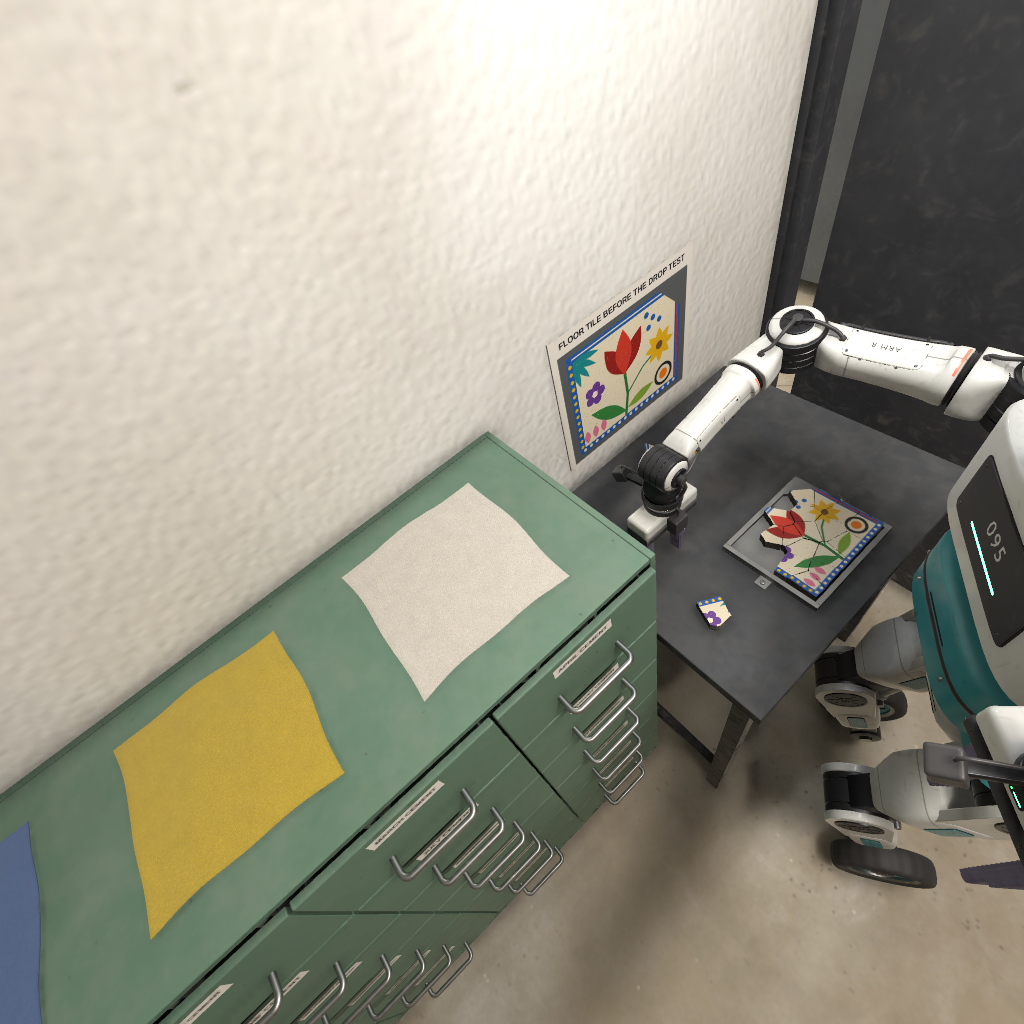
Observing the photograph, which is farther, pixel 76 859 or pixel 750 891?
pixel 750 891

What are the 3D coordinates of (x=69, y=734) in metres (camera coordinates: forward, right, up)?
(0.763, -0.644, -0.324)

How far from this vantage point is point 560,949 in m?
1.377

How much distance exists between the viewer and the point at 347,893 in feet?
2.170

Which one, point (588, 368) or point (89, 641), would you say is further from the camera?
point (588, 368)

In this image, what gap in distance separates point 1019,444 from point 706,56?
74.4 centimetres

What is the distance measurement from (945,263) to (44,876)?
5.997 ft

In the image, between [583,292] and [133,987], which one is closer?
[133,987]

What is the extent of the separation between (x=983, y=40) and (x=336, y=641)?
141.1cm

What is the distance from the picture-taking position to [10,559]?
23.46 inches

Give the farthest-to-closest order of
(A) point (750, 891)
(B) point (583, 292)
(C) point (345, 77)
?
(A) point (750, 891)
(B) point (583, 292)
(C) point (345, 77)

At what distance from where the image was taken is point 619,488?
4.036ft

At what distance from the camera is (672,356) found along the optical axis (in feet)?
4.029

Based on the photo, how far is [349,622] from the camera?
0.789 metres

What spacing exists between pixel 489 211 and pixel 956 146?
0.909m

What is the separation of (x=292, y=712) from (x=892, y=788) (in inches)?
41.18

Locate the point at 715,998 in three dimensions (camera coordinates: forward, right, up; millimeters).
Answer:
(1260, 490, -1170)

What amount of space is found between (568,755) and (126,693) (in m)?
0.730

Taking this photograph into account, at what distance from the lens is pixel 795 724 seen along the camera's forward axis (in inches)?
61.70

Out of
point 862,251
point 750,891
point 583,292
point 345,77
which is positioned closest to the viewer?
point 345,77

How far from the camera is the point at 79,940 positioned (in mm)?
608

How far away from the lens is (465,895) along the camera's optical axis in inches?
41.12

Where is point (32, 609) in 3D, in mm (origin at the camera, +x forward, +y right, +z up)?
(639, -585, -119)
